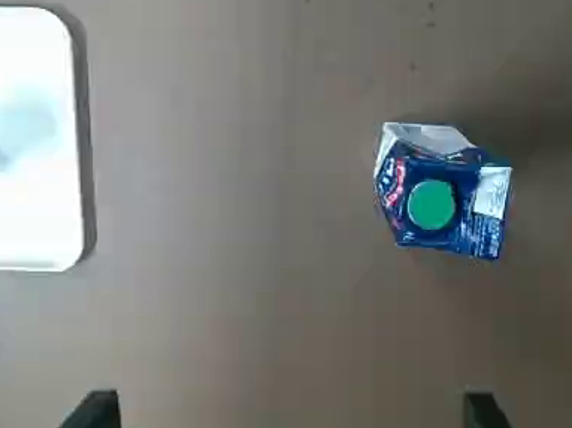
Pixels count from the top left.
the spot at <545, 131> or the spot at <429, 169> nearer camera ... spot at <429, 169>
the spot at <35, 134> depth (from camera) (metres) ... 0.596
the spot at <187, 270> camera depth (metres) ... 0.621
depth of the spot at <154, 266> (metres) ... 0.623
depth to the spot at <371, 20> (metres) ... 0.547
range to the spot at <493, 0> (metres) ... 0.532
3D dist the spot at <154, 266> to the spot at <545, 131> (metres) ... 0.424
